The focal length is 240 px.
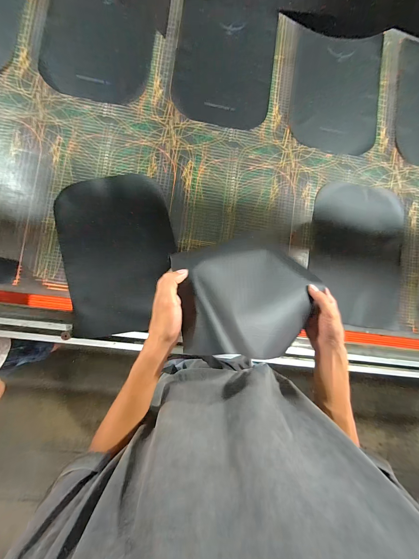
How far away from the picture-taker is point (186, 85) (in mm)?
749

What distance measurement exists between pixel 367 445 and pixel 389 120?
2246 mm

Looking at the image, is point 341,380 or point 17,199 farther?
point 17,199

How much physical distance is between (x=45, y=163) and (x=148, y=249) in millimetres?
400

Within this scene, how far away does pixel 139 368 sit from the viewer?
0.328 metres

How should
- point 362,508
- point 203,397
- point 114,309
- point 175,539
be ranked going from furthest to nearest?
point 114,309 > point 203,397 > point 362,508 > point 175,539

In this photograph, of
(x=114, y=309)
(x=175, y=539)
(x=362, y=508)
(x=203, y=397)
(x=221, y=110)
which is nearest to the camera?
(x=175, y=539)

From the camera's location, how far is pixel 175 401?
1.189 feet

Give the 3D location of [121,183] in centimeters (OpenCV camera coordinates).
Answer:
(-26.3, -28.6, 70.4)

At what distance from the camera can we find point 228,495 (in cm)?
23.3

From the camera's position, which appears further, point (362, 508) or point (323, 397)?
point (323, 397)

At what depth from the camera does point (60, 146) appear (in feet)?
2.318

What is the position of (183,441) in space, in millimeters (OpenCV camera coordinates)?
(-32, 205, 299)

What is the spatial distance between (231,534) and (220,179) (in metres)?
0.763

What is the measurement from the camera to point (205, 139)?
754 millimetres

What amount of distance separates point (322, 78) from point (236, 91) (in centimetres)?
32.7

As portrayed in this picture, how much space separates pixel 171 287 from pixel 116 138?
2.142ft

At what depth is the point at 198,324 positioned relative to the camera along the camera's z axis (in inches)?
13.09

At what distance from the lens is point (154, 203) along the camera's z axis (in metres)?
0.710

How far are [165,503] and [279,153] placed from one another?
87.7cm

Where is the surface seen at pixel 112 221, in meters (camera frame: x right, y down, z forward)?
(-0.279, -0.167, 0.681)

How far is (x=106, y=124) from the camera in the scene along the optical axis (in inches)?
28.53

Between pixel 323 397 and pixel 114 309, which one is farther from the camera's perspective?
pixel 114 309
